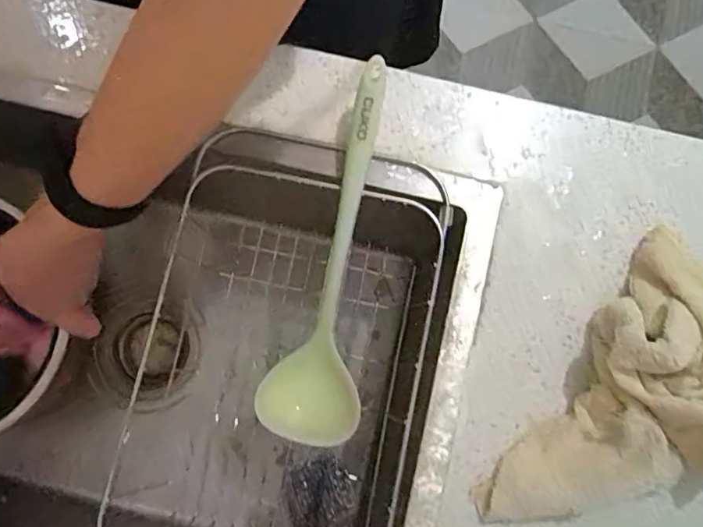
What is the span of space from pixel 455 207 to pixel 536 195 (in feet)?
0.227

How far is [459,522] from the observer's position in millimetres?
408

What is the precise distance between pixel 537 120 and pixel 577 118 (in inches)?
1.27

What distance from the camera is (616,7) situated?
1.374m

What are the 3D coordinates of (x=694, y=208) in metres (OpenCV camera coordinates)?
(0.271, -0.043, 0.444)

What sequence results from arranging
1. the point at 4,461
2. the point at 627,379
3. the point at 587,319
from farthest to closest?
the point at 4,461 > the point at 587,319 > the point at 627,379

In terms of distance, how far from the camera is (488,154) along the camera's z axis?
0.450 meters

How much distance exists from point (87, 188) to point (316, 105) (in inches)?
7.97

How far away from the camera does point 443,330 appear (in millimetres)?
422

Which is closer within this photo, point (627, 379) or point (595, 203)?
point (627, 379)

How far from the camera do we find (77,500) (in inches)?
22.06

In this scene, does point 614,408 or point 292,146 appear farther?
point 292,146

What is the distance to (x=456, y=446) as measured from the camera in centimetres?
41.0

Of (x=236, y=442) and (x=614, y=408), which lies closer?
(x=614, y=408)

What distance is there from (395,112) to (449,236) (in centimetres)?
11.0

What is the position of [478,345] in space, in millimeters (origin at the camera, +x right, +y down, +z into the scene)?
(97, 62, 423)

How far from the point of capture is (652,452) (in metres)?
0.383

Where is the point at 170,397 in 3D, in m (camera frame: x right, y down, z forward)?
(-0.194, 0.143, 0.587)

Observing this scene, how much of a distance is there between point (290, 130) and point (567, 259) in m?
0.242

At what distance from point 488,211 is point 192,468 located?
0.393m

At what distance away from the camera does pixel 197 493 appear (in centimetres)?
56.0

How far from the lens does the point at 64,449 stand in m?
0.569

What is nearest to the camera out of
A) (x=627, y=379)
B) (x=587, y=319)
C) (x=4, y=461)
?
(x=627, y=379)
